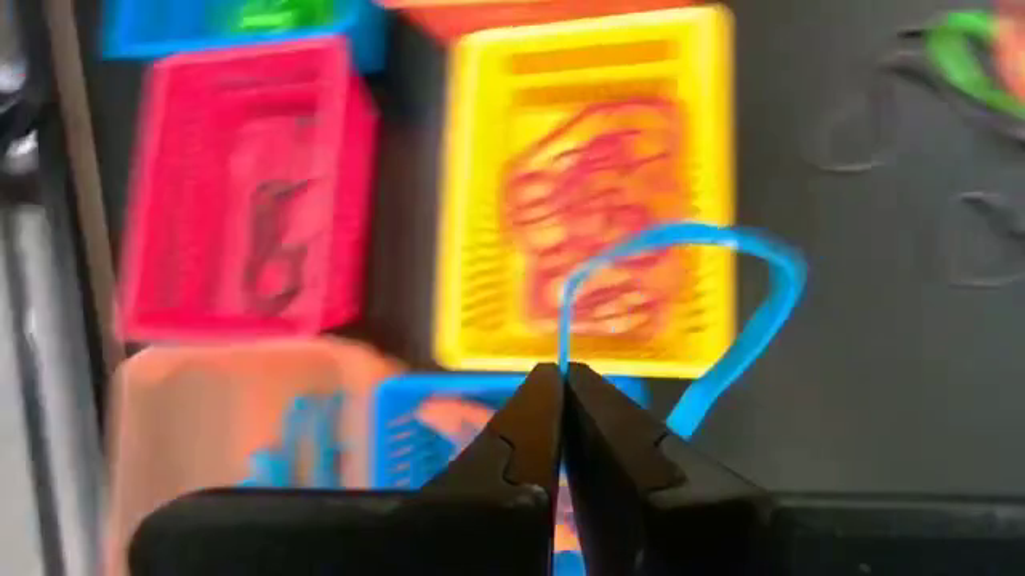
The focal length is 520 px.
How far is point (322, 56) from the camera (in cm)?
26.3
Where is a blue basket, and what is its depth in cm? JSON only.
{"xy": [157, 29], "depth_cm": 31.1}
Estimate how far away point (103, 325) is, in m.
0.33
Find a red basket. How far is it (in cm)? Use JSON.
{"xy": [250, 202], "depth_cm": 31.7}
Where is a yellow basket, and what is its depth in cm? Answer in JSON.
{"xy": [588, 120], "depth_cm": 27.3}
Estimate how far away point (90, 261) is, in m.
0.34
